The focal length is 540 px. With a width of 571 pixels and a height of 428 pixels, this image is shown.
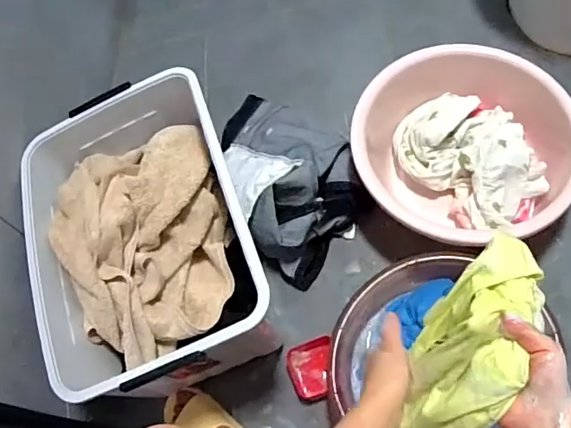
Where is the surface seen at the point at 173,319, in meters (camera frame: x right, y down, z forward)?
(-0.165, 0.150, 0.750)

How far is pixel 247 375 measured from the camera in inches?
34.27

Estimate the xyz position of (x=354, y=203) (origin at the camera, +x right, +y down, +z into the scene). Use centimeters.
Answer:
(12.5, -1.8, 96.0)

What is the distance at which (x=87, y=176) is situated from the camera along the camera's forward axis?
829 millimetres

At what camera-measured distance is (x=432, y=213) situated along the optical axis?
920 millimetres

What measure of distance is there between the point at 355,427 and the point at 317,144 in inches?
24.56

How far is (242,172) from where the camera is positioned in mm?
923

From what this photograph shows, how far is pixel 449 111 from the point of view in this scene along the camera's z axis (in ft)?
3.03

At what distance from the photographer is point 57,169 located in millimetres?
846

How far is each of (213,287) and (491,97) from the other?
622 mm

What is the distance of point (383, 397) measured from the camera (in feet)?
1.50

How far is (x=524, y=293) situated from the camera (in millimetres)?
432

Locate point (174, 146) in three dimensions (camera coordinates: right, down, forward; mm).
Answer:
(-173, -104, 808)

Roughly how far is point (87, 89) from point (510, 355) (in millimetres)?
1036

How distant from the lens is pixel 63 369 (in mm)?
741
